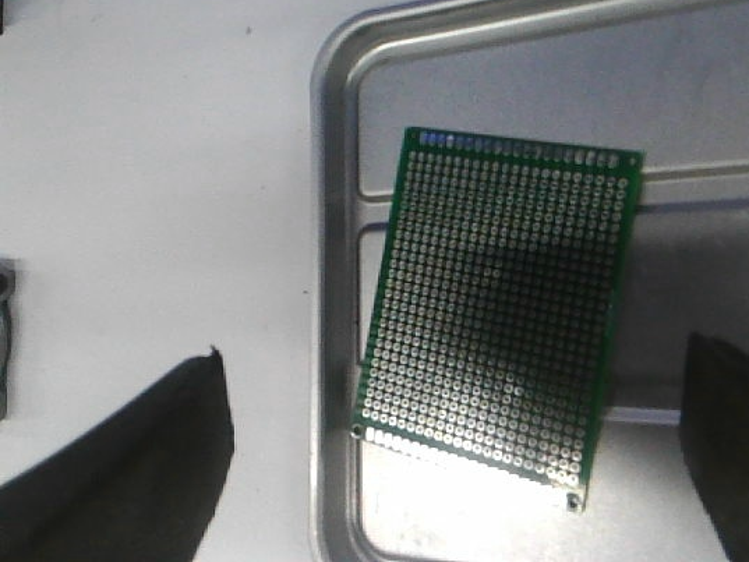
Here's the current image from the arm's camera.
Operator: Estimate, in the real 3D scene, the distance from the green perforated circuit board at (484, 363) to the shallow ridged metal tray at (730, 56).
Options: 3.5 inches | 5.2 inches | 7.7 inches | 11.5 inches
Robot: 3.5 inches
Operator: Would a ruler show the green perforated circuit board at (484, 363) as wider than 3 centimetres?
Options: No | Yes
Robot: Yes
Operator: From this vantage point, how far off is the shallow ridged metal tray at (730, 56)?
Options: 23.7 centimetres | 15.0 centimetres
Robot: 15.0 centimetres
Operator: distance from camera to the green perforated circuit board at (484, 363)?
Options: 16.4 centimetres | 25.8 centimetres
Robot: 16.4 centimetres
